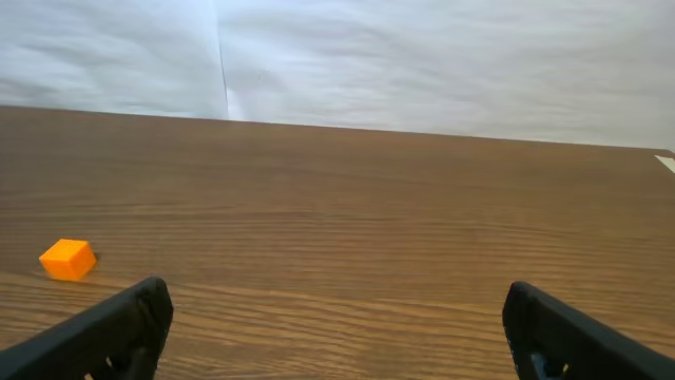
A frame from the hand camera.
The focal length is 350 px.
To line up with the orange cube, the gripper must shift left.
Along where the gripper points, the separation between its tips and the orange cube is 0.163 metres.
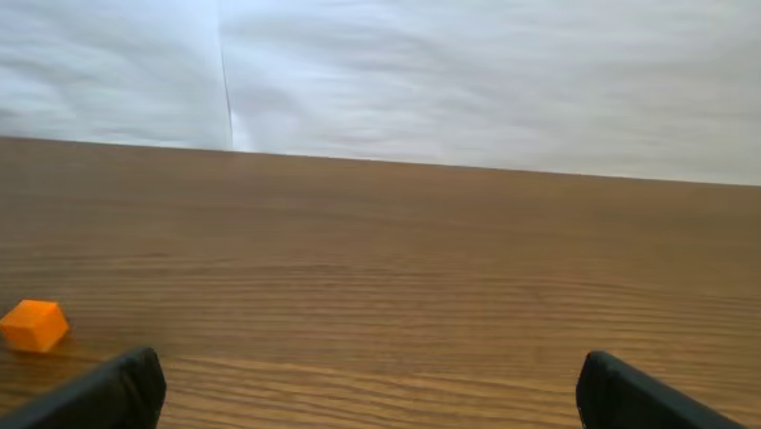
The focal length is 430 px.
To line up with the orange cube, the gripper must shift left.
Along where the gripper points, the separation between its tips and the orange cube is 0.162 metres.
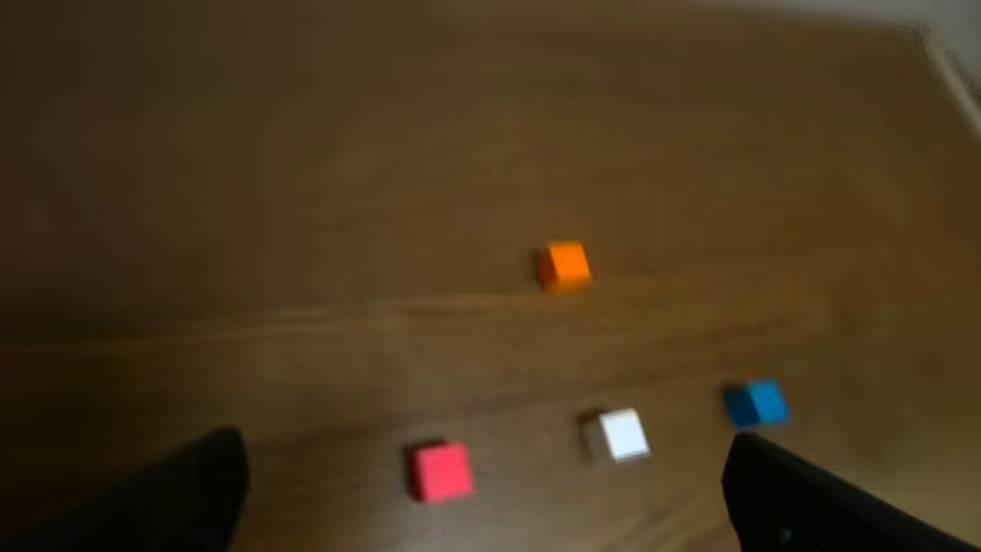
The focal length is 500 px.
To line up with the red cube at pixel (445, 480), the gripper must shift left.
Along where the gripper points, the separation between its tips and the blue cube at pixel (754, 400) is 0.220 metres.
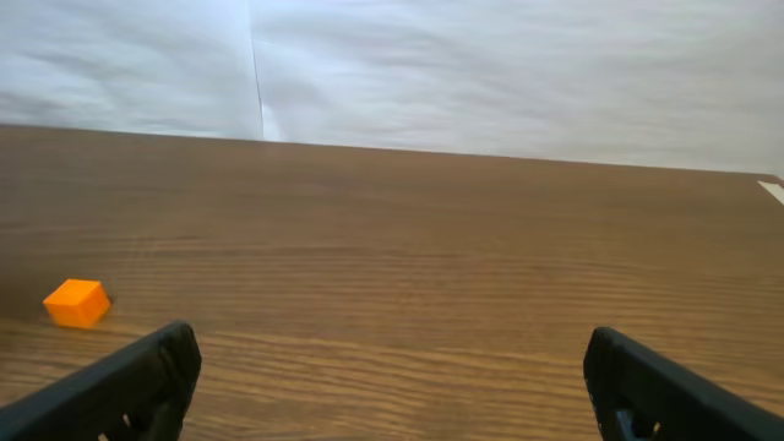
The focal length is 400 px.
To line up with the orange cube, the gripper must shift left.
Along where the gripper points, the separation between its tips and the orange cube is 0.163 metres.
